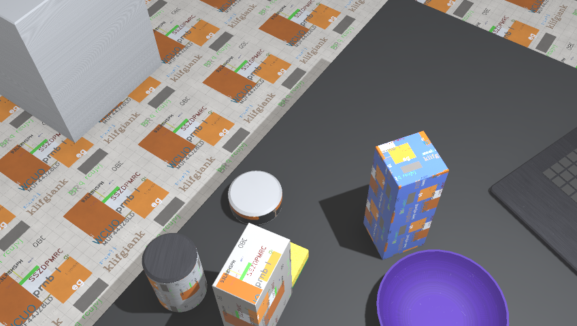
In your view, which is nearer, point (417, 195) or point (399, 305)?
point (417, 195)

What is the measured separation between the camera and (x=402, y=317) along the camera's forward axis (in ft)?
2.88

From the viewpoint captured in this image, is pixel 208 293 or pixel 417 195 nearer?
pixel 417 195

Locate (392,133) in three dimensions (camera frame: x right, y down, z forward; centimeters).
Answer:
(17.9, -5.1, 107.1)

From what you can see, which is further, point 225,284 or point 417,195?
point 417,195

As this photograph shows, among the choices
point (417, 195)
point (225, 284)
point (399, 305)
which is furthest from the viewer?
point (399, 305)

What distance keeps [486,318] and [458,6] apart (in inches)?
68.61

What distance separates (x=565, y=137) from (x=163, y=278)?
0.70 metres

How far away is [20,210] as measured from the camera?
188.1 centimetres

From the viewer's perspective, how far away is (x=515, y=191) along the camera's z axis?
3.230 feet

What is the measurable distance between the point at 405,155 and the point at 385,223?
118mm

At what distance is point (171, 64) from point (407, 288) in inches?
60.80

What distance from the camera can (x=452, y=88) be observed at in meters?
1.13

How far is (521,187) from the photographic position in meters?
0.99

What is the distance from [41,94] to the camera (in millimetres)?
1872

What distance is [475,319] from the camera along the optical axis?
870mm

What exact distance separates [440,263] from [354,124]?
0.987 feet

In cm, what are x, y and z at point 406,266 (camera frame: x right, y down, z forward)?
(17.0, 15.0, 89.3)

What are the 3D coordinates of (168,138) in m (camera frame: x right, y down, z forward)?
(-0.392, -0.079, 2.025)

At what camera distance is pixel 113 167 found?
196.4 centimetres

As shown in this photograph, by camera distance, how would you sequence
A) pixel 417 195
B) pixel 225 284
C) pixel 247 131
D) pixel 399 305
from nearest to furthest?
1. pixel 225 284
2. pixel 417 195
3. pixel 399 305
4. pixel 247 131

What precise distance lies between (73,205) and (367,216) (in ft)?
4.01

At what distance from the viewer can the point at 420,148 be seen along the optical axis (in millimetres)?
800
